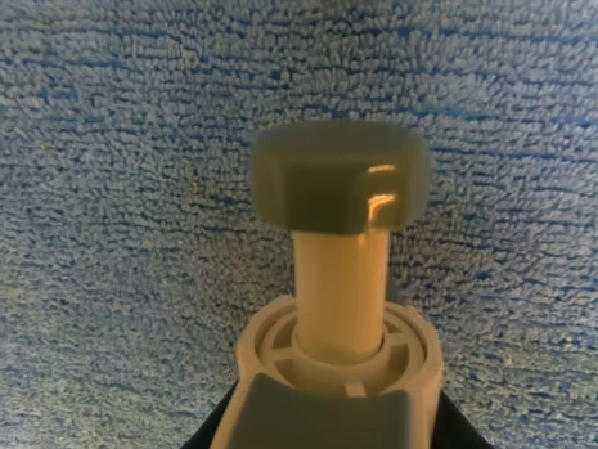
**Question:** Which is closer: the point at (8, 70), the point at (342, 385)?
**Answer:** point at (342, 385)

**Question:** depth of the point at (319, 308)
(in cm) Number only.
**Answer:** 7.4

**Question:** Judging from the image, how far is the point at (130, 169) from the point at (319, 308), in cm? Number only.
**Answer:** 6.5

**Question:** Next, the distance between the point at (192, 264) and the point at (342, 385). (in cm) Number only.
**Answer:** 5.7

